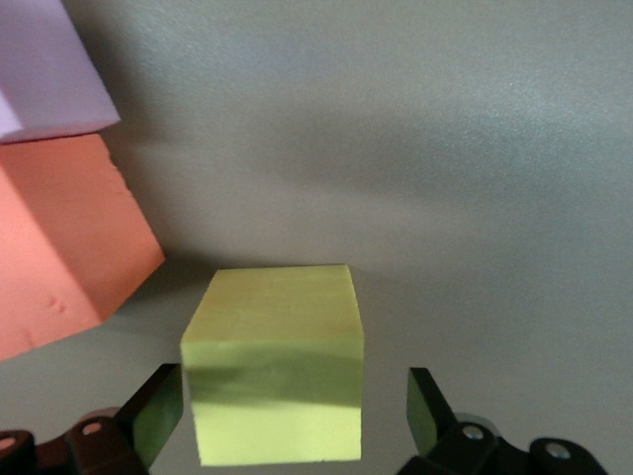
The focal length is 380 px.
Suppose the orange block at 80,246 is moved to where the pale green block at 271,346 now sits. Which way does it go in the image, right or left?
right
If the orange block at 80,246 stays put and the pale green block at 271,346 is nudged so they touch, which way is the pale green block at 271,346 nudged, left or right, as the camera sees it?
left
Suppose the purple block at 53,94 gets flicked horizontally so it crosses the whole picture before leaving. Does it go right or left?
right
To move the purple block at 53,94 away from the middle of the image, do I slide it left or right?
left
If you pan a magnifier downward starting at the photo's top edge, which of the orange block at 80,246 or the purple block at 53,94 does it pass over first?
the purple block
